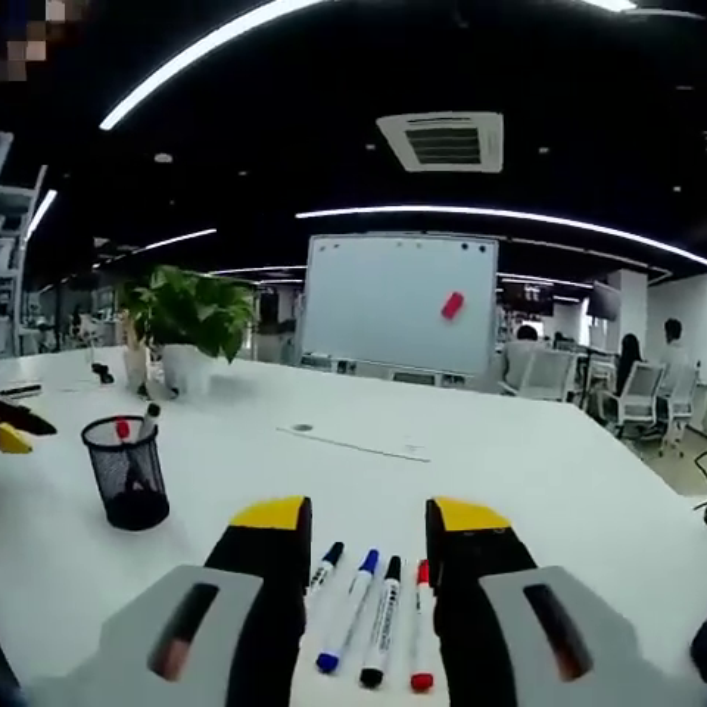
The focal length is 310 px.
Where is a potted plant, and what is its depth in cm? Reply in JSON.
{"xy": [189, 315], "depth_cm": 69.7}
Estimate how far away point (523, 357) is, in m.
2.289
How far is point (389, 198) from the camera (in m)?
3.943
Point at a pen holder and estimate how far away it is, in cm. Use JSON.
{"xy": [125, 467], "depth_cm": 22.1}
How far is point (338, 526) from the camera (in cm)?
30.2
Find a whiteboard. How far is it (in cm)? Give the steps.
Position in the image: (379, 287)
Opposite edges: (392, 364), (408, 235)
Apparent size = sqrt((408 - 392)^2 + (364 - 235)^2) = 130 px
Real size: about 61.8 cm
Depth = focal length * real size / apparent size = 310 * 61.8 / 130 = 147.4 cm
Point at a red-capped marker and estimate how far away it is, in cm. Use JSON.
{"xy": [424, 592], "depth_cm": 19.4}
